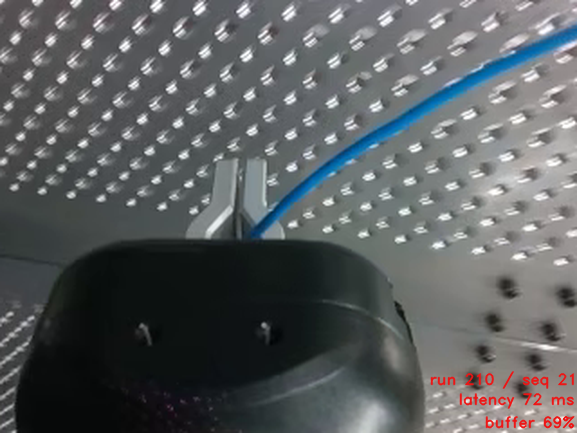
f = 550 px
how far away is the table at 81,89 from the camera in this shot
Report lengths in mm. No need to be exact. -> 279
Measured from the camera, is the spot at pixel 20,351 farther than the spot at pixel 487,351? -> yes
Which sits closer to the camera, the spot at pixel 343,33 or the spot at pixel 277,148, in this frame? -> spot at pixel 343,33
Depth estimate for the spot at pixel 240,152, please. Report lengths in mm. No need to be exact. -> 282
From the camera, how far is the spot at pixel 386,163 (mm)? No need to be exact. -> 266
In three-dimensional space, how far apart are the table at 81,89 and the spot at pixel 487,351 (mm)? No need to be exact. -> 279
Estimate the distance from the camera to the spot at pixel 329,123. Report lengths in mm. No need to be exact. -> 259
